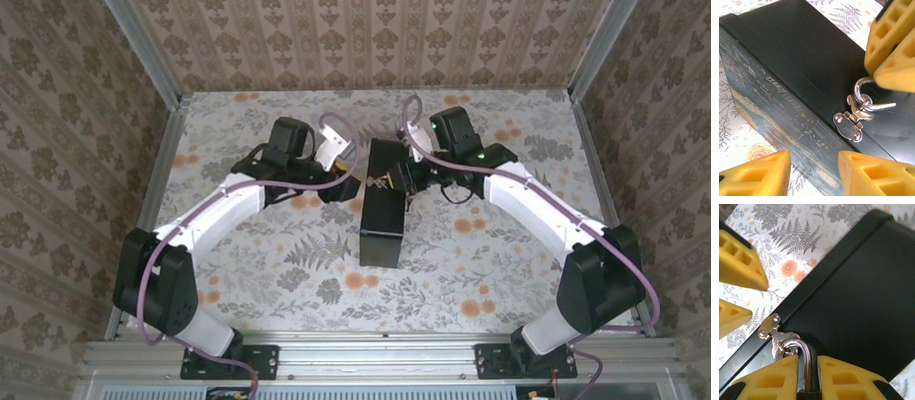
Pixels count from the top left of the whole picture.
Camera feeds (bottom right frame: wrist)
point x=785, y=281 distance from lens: 0.353 metres.
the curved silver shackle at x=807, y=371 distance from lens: 0.090 metres.
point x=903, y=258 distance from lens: 0.108 metres.
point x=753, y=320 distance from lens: 0.355 metres.
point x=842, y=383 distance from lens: 0.074 metres.
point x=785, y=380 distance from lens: 0.064 metres.
